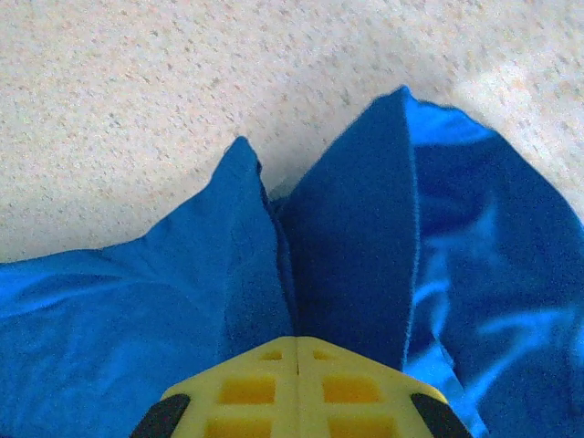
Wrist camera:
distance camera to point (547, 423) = 0.183 metres
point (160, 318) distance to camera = 0.294 metres
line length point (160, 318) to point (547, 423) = 0.267 metres
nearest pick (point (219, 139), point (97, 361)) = Point (219, 139)
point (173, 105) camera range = 0.279 metres
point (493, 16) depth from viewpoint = 0.191 metres
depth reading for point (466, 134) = 0.196 metres
